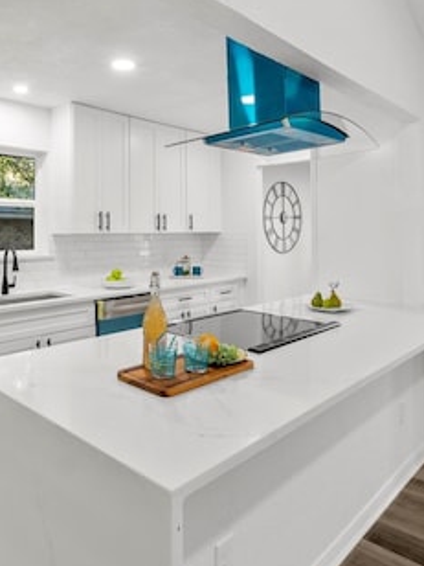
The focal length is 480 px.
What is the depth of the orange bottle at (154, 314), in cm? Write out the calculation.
Edges: (151, 275), (150, 367)
Real size ~ 28.7 cm
Size in pixels = sqrt((151 - 150)**2 + (367 - 275)**2) = 92 px
Depth = focal length * real size / size in pixels = 480 * 28.7 / 92 = 149.7 cm
